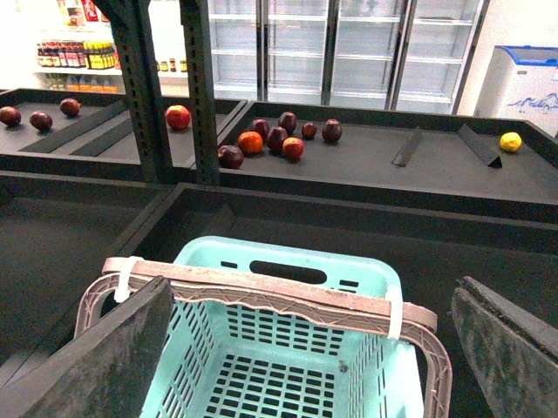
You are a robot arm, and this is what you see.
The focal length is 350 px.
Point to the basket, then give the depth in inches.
<288, 367>, 21 in
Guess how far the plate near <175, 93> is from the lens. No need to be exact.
I can't answer that: there isn't a plate in the photo.
